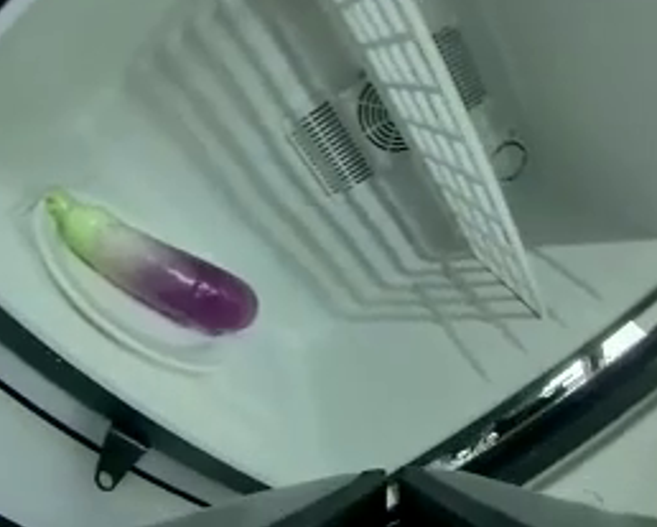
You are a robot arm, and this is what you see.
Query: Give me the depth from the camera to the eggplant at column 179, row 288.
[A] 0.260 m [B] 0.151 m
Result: [A] 0.260 m
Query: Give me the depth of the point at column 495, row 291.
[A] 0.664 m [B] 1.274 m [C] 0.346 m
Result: [C] 0.346 m
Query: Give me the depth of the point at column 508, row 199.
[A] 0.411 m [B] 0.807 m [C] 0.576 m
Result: [A] 0.411 m
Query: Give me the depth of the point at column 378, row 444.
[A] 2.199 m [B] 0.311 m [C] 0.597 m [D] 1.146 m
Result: [B] 0.311 m
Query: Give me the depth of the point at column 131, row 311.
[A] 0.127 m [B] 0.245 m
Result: [B] 0.245 m
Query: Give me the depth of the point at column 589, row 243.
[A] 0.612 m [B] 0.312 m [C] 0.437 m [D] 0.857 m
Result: [B] 0.312 m
